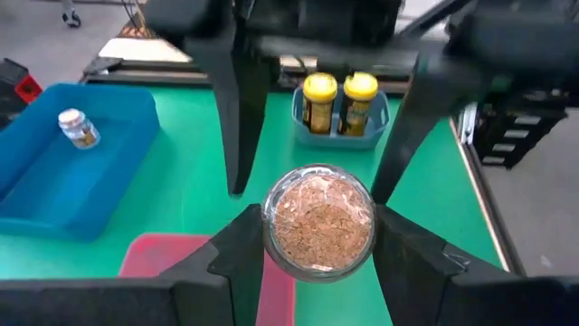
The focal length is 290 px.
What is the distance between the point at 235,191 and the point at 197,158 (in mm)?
359

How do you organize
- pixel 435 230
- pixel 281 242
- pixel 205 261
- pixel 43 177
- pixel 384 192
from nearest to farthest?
pixel 205 261, pixel 281 242, pixel 384 192, pixel 435 230, pixel 43 177

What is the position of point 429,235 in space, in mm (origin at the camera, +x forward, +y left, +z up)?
(78, -37, -19)

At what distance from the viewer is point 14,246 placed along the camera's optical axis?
389 mm

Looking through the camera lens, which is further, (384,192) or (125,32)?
(125,32)

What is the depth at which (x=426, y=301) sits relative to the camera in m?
0.067

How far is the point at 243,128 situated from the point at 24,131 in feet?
1.640

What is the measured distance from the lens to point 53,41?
2324 mm

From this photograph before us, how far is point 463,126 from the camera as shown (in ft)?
1.719

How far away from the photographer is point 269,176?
468mm

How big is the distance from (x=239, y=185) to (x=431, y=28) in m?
0.475

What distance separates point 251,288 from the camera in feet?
0.263

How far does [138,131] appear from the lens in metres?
0.459

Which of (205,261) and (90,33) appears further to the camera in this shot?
(90,33)

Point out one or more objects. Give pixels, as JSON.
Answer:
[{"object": "clear round glass jar", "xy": [317, 231]}]

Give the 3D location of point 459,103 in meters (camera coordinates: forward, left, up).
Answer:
(0.130, -0.074, 0.028)

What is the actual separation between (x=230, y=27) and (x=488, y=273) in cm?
13.6

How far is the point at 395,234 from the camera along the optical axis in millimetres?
81
